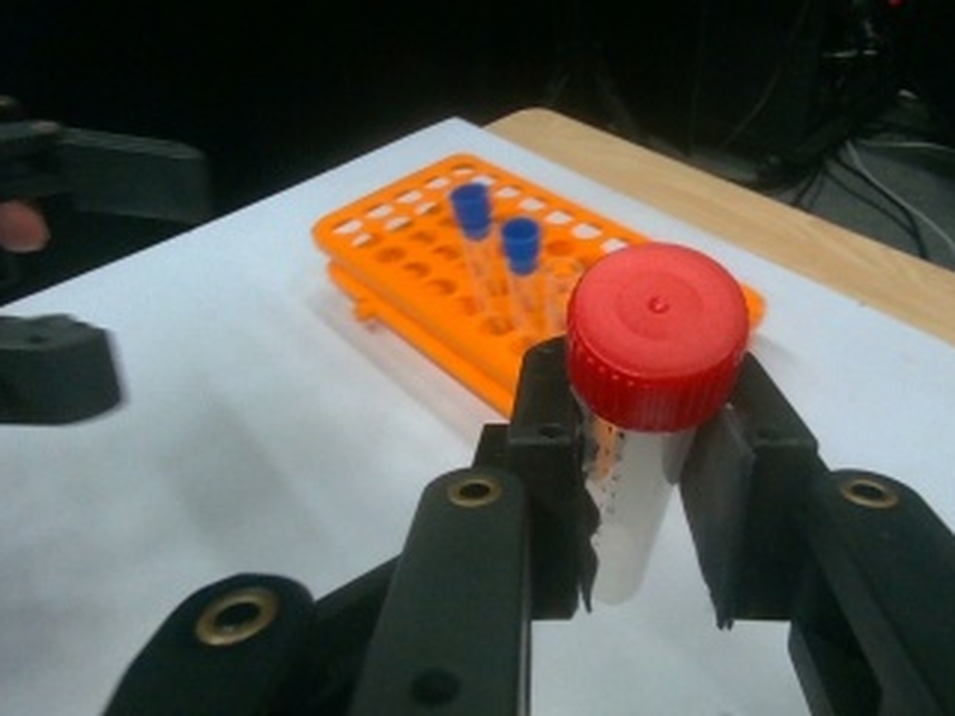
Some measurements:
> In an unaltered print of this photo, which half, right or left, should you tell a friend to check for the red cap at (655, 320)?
right
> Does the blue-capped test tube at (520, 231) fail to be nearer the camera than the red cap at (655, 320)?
yes
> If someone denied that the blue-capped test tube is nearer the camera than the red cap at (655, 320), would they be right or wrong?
right
